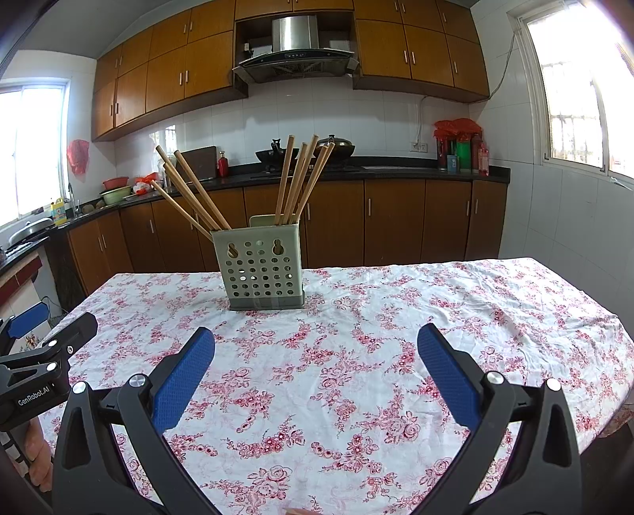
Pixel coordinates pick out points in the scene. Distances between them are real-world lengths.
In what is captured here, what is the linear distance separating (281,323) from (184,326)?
16.0 cm

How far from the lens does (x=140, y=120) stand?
142.6 centimetres

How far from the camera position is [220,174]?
1.845 meters

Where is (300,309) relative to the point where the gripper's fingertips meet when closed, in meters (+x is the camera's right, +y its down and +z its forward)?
(-0.028, 0.046, 0.254)

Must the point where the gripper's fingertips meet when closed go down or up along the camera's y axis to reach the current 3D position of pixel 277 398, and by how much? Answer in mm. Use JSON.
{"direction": "down", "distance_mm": 112}

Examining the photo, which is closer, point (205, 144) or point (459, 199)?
point (459, 199)

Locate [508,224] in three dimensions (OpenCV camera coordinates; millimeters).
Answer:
(1430, -248, 1404)

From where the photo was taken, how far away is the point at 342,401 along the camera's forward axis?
21.9 cm

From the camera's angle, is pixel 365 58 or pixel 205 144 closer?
pixel 365 58

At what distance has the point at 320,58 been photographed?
1202mm

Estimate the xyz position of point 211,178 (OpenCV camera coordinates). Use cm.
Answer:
(-85.8, -63.6, 178.5)

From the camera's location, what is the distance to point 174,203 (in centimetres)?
30.1

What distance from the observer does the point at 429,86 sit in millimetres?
1357

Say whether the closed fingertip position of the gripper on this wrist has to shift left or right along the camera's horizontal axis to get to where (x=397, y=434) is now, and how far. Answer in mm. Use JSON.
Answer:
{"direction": "right", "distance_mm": 74}

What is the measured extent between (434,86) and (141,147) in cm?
265.9

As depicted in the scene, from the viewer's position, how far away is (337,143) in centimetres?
148.1

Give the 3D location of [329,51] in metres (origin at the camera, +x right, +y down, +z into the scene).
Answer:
(0.079, -1.326, 1.158)

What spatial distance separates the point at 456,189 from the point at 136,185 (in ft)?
8.644

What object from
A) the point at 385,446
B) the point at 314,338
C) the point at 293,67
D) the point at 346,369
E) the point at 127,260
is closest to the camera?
the point at 385,446

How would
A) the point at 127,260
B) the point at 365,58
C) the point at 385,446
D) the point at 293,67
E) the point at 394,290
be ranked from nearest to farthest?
the point at 385,446, the point at 394,290, the point at 365,58, the point at 293,67, the point at 127,260

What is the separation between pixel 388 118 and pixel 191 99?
156.8 cm

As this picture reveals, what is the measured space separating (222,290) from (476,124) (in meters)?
2.242

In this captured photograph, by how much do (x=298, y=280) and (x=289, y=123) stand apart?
5.847 feet

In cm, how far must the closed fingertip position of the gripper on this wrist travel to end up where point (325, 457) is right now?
14.1

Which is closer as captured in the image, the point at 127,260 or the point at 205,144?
the point at 127,260

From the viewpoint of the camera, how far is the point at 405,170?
143.9 centimetres

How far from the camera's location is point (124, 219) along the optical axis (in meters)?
1.470
